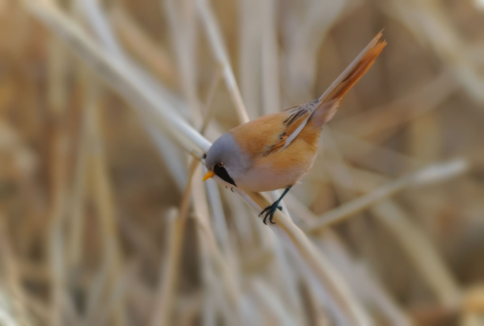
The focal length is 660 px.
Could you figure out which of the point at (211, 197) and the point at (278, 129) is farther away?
the point at (211, 197)

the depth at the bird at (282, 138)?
~41.1 centimetres

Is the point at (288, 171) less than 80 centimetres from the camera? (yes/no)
yes

